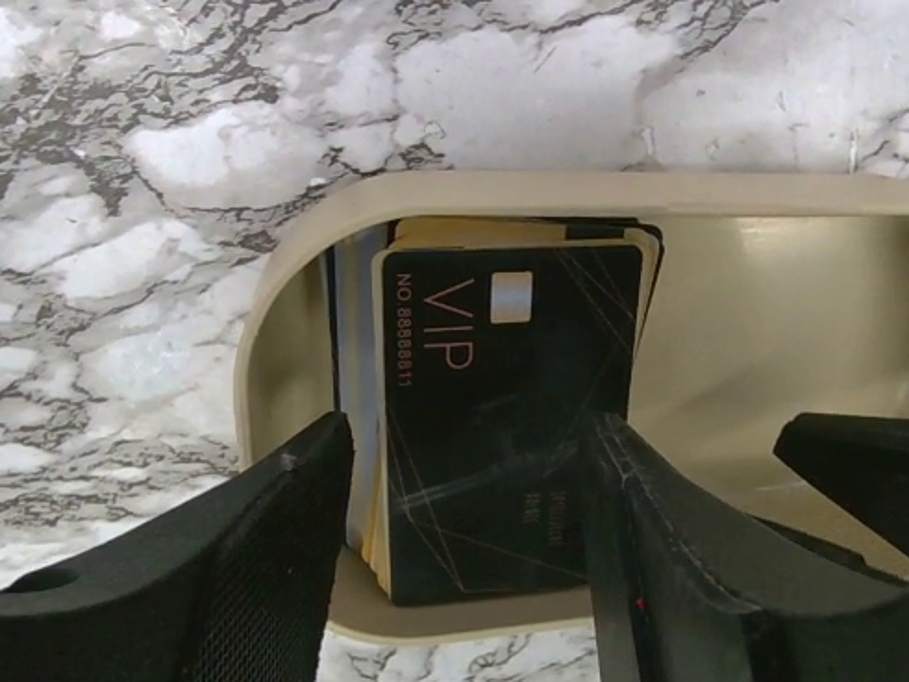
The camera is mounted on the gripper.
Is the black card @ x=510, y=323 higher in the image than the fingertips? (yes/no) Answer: yes
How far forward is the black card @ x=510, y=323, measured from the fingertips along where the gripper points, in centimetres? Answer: 2.6 centimeters
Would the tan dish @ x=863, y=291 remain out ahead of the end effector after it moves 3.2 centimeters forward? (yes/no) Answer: yes
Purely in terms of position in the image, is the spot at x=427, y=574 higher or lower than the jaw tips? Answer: lower
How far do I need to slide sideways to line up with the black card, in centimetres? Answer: 0.9 centimeters to the right
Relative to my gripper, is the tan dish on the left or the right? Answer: right
